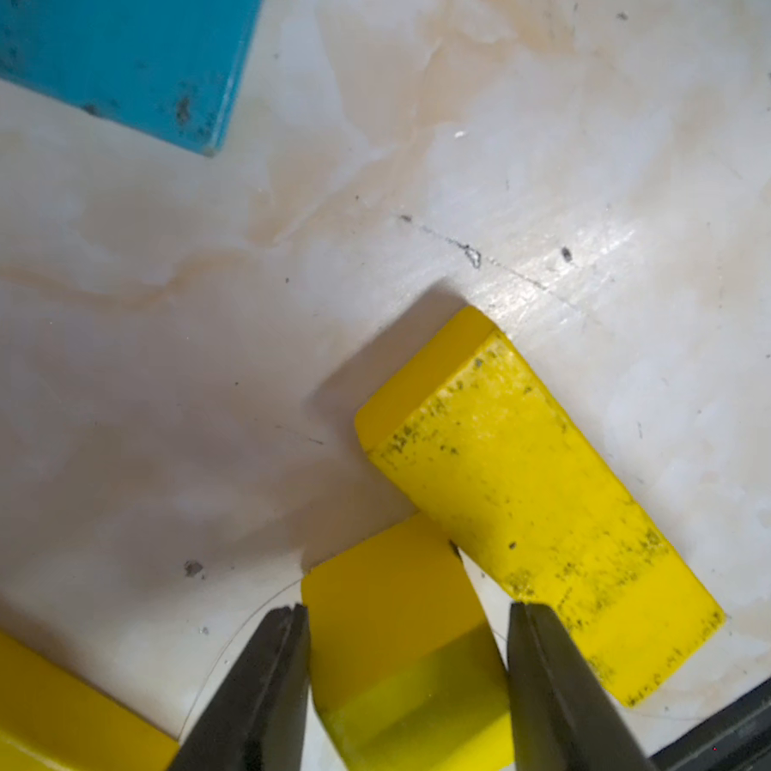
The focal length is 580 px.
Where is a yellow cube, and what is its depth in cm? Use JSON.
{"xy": [467, 433], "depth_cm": 9.8}
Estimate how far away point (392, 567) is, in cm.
10.6
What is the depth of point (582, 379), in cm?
11.9
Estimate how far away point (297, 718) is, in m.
0.090
